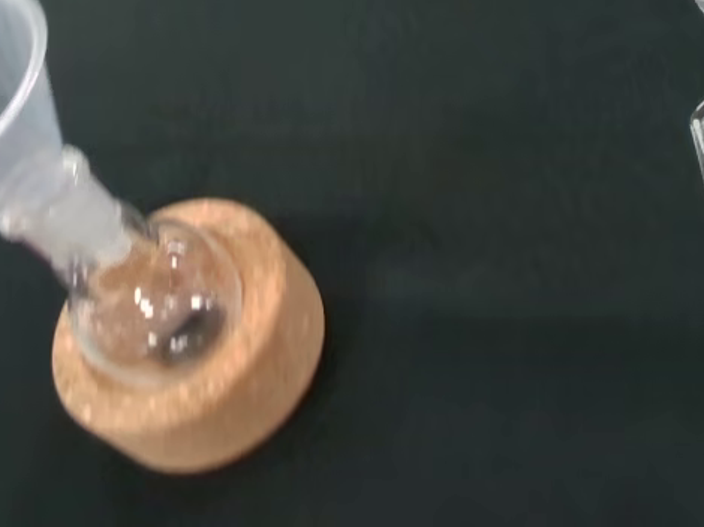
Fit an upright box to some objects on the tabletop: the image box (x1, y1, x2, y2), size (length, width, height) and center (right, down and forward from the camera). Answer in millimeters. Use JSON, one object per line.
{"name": "cork ring stand", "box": [52, 199, 324, 473], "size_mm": [77, 64, 33], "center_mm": [-46, 25, 283]}

